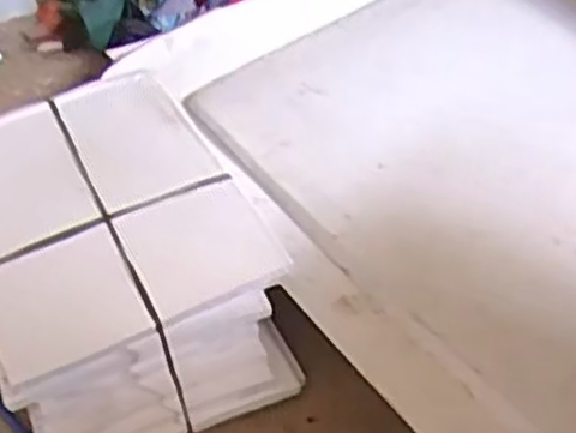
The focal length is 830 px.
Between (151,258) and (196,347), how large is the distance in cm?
8.2

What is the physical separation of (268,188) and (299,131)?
7.1 cm

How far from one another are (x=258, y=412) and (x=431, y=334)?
15.4 cm

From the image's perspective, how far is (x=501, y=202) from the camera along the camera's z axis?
73.6 centimetres

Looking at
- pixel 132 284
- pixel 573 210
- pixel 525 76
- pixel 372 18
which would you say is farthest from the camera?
pixel 372 18

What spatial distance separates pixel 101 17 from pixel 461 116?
402 millimetres

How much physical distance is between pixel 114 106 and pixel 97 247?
148 millimetres

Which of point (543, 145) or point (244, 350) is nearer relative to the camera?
point (244, 350)

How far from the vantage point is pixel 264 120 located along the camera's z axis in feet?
2.606

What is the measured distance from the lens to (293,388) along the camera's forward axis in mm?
671

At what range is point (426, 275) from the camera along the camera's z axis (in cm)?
68.9

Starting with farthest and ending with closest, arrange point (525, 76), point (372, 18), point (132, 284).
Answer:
point (372, 18) > point (525, 76) > point (132, 284)

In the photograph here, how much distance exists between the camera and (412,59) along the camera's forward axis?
2.707 ft

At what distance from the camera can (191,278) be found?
0.613 meters

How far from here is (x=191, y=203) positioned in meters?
0.652

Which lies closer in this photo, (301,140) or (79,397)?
(79,397)

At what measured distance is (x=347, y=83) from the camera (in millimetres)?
820

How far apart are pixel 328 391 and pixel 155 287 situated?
176 mm

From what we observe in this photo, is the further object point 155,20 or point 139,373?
point 155,20

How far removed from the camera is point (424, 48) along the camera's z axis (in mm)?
831

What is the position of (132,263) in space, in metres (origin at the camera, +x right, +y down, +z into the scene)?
(-0.115, 0.035, 0.619)

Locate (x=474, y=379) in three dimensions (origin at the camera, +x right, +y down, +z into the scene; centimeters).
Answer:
(14.0, 12.3, 61.7)

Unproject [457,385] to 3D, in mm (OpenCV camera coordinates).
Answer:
(127, 126, 611)
